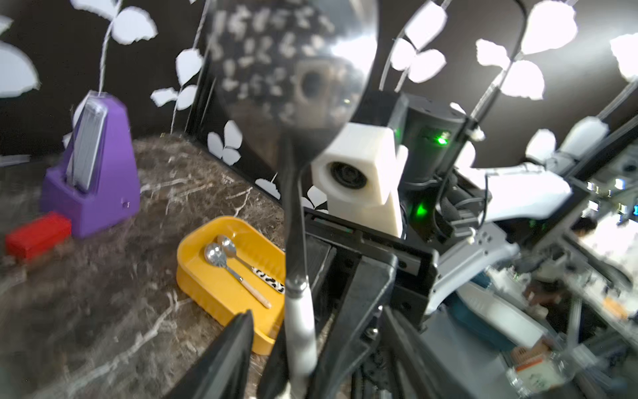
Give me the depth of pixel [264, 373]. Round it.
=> 7 centimetres.
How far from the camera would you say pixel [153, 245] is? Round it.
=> 41 centimetres.
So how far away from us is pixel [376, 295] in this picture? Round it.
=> 12 centimetres.
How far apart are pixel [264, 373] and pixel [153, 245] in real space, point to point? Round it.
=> 45 centimetres.
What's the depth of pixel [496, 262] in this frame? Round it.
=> 40 centimetres.
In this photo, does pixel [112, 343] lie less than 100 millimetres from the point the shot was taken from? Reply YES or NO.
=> NO.
